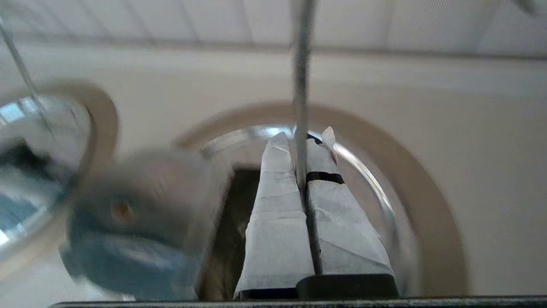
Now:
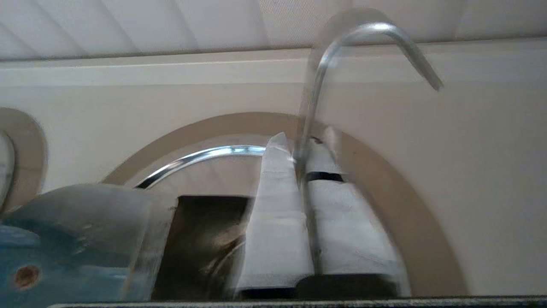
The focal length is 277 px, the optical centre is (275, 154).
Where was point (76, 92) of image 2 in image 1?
[141, 72]
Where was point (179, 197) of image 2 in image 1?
[234, 169]
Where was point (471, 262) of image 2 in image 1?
[470, 235]
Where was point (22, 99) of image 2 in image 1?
[95, 74]
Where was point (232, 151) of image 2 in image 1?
[278, 133]
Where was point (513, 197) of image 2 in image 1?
[512, 189]
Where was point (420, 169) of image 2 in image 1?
[436, 160]
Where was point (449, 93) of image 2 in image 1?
[469, 99]
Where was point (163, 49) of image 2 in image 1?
[222, 41]
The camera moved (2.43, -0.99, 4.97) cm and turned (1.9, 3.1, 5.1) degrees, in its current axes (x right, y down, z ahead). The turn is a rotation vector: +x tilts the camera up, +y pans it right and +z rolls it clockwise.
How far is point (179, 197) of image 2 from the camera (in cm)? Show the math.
Match in image 1: (234, 169)
Lens distortion: small
With the camera's turn undone = (234, 169) rotated by (-1.9, -3.1, -5.1) degrees = (220, 183)
Parallax in x = 220 - 179 = 41 px
Pixels from centre = 220 - 275 = -55 px
Depth = (focal length · move right - pixels from centre · move ahead) / parallax = (277 · 2.43 - (-55) · 4.97) / 41 = (673.11 - (-273.35)) / 41 = 946.46 / 41 = 23.1 cm
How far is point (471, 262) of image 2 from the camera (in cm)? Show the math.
Match in image 1: (470, 235)
Lens distortion: small
With the camera's turn undone = (470, 235) rotated by (-1.9, -3.1, -5.1) degrees = (457, 225)
Parallax in y = 225 - 262 = -37 px
Pixels from centre = 225 - 154 = 71 px
Depth = (focal length · move down - pixels from centre · move ahead) / parallax = (277 · (-0.99) - 71 · 4.97) / (-37) = (-274.23 - 352.87) / (-37) = -627.1 / (-37) = 16.9 cm
